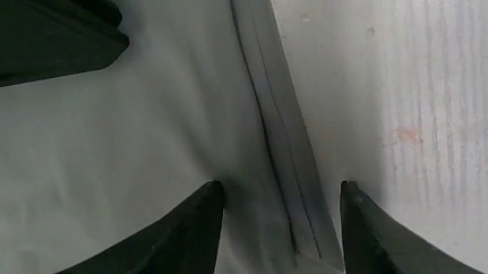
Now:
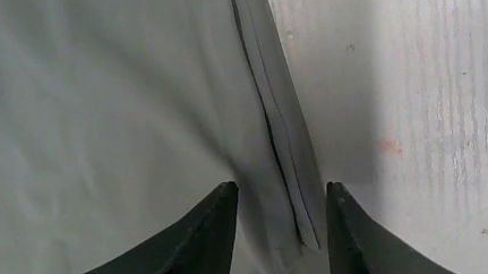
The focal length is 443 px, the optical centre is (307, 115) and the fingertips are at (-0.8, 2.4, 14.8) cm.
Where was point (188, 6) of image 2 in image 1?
[181, 0]
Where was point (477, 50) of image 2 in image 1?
out of view
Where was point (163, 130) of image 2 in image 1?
[146, 133]
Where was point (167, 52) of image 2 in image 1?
[155, 49]
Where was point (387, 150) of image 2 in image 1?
[407, 139]
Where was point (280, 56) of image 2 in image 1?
[279, 51]
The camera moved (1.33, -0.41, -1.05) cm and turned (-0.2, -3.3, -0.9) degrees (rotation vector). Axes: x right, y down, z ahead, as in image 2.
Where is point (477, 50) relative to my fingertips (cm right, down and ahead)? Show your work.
In image 1: out of view, so can't triangulate
Depth by eye ≈ 14.1 cm
Right of the camera = (x − centre x) × depth ÷ focal length = (477 − 307) × 14.1 ÷ 443 = 5.4 cm
Down from the camera = (y − centre y) × depth ÷ focal length = (50 − 115) × 14.1 ÷ 443 = -2.1 cm
From the fingertips = (right, down, depth) − fingertips = (5.4, -2.1, 14.1) − (-0.8, 2.4, 14.8) = (6.2, -4.5, -0.7) cm
Would closing now pinch that exact spot? no
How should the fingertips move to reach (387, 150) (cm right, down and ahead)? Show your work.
In image 1: (407, 139)
Lens distortion: small
Without the rotation = (407, 139) rotated by (0.2, 3.3, 0.9) degrees = (434, 140)
Parallax in x = 434 − 387 = 47 px
Pixels from centre = 434 − 307 = 127 px
Depth = (focal length × move right − pixels from centre × move ahead) ÷ parallax = (443 × 1.33 − 127 × (-1.05)) ÷ 47 = (589.19 − (-133.35)) ÷ 47 = 722.54 ÷ 47 = 15.4 cm
Right of the camera = (x − centre x) × depth ÷ focal length = (387 − 307) × 15.4 ÷ 443 = 2.8 cm
Down from the camera = (y − centre y) × depth ÷ focal length = (150 − 115) × 15.4 ÷ 443 = 1.2 cm
From the fingertips = (right, down, depth) − fingertips = (2.8, 1.2, 15.4) − (-0.8, 2.4, 14.8) = (3.6, -1.2, 0.6) cm
Would closing now pinch that exact spot? maybe
